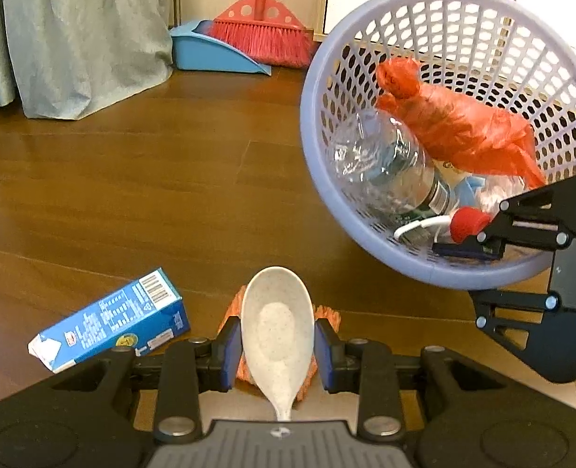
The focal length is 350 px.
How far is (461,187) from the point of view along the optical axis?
29.4 centimetres

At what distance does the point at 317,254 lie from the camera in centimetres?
36.9

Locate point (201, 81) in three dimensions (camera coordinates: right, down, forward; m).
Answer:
(-0.185, -0.331, 0.708)

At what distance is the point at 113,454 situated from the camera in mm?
48

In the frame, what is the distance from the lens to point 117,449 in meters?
0.049

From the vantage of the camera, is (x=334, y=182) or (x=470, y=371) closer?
(x=470, y=371)

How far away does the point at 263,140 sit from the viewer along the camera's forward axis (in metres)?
0.531

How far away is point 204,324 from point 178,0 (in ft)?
2.590

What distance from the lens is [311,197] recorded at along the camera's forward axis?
438 millimetres

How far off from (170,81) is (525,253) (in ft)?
2.450

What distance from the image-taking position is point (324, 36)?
0.631 meters

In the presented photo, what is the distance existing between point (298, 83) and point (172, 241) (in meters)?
0.521

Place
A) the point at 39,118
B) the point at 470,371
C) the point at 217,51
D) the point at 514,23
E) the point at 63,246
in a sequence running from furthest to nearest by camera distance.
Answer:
the point at 217,51 > the point at 39,118 > the point at 63,246 > the point at 514,23 > the point at 470,371

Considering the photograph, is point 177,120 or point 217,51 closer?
point 177,120

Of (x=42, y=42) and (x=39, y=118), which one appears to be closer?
(x=42, y=42)

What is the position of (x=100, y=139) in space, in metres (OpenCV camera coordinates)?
(-0.310, -0.158, 0.518)

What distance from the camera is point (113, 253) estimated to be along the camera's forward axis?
0.349m

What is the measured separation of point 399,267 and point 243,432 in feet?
0.608

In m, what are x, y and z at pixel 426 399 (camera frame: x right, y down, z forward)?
(0.037, 0.044, 0.082)

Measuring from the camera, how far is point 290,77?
2.475ft

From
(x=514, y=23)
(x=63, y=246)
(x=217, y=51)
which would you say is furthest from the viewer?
(x=217, y=51)

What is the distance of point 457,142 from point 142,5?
0.672 m

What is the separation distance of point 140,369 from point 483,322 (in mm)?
201
